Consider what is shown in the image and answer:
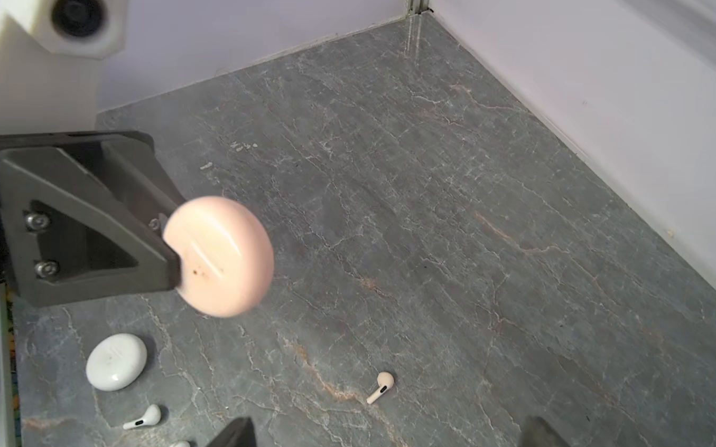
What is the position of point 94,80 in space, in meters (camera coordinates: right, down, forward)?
(-0.119, -0.060, 0.174)

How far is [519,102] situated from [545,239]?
244 millimetres

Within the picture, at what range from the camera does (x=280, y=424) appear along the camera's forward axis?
333 mm

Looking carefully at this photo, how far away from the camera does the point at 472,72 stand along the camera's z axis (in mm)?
605

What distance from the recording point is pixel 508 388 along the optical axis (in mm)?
343

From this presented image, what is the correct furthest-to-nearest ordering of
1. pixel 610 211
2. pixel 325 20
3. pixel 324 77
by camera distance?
pixel 325 20, pixel 324 77, pixel 610 211

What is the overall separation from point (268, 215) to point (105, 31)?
0.304 m

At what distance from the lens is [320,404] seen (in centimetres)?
34.1

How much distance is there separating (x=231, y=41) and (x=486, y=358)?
588 mm

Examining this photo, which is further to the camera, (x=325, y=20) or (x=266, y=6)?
(x=325, y=20)

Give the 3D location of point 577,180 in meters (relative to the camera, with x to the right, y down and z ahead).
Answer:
(0.309, -0.056, 0.480)

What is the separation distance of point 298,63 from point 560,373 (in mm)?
569

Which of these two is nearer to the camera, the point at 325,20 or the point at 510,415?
the point at 510,415

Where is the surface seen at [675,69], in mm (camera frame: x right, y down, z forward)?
(364, -164, 386)

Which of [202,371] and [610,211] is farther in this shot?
[610,211]

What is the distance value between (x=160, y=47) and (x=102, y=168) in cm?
46.7

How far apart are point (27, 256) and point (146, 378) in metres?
0.249

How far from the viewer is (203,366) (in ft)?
1.192

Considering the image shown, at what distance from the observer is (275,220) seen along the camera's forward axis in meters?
0.453

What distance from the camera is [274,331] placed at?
37.9cm

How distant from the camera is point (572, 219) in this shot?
0.446m

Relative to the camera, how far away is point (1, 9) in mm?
136

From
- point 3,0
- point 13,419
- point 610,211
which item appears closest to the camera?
point 3,0
